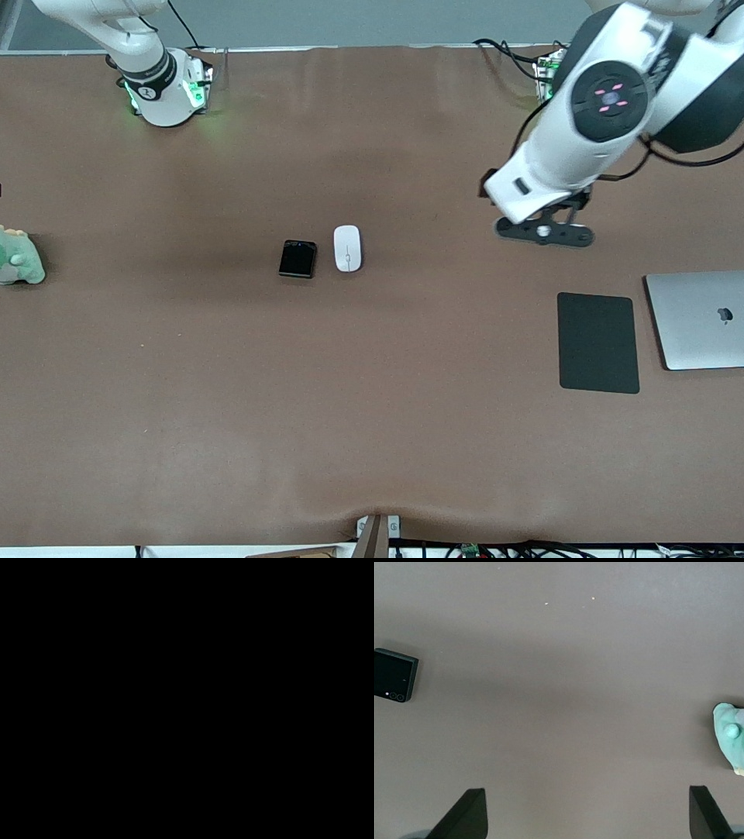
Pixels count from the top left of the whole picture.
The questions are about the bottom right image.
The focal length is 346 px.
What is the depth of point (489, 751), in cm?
64.0
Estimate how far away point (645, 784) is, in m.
0.652
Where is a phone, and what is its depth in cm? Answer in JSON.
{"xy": [392, 675], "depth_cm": 59.9}
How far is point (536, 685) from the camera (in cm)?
61.8
